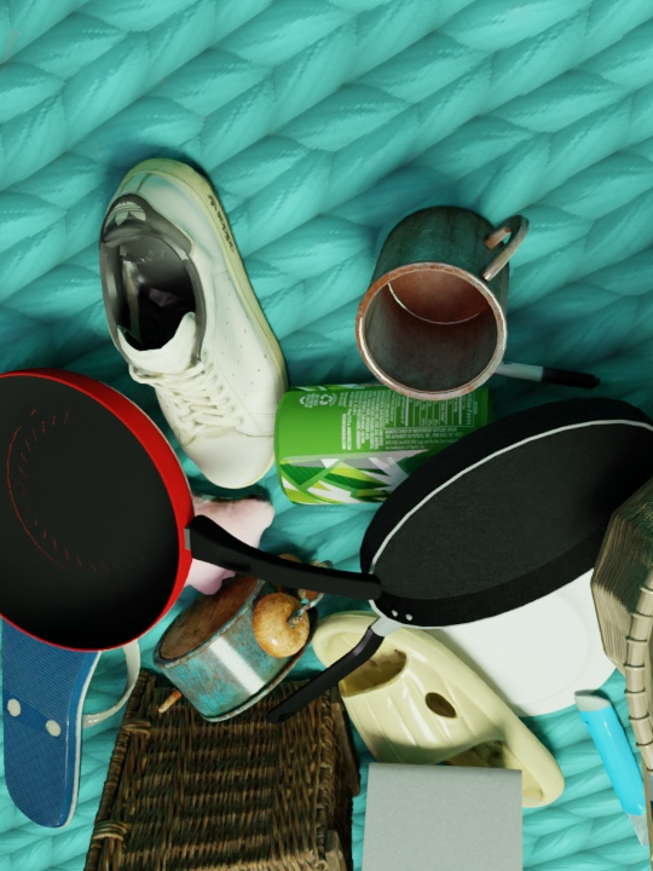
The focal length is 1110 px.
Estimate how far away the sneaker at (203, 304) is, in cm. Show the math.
Opposite edges: (127, 173), (253, 484)
Physical size across the view: about 22.4 cm
Size in pixels = sqrt((253 - 127)^2 + (484 - 173)^2) = 336 px
Distance from the camera = focal length * physical size / size in pixels = 1110 * 22.4 / 336 = 74.0 cm
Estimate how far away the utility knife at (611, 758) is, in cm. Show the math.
Opposite edges: (580, 691), (650, 844)
Physical size across the view: about 14.4 cm
Size in pixels = sqrt((650 - 580)^2 + (844 - 691)^2) = 168 px
Distance from the camera = focal length * physical size / size in pixels = 1110 * 14.4 / 168 = 95.1 cm
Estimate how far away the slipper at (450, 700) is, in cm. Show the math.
Opposite edges: (328, 615), (537, 808)
Physical size across the view: about 22.9 cm
Size in pixels = sqrt((537 - 328)^2 + (808 - 615)^2) = 284 px
Distance from the camera = focal length * physical size / size in pixels = 1110 * 22.9 / 284 = 89.5 cm
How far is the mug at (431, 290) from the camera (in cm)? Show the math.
Opposite edges: (441, 205), (441, 400)
Physical size across the view: about 12.1 cm
Size in pixels = 400 - 205 = 195 px
Distance from the camera = focal length * physical size / size in pixels = 1110 * 12.1 / 195 = 68.9 cm
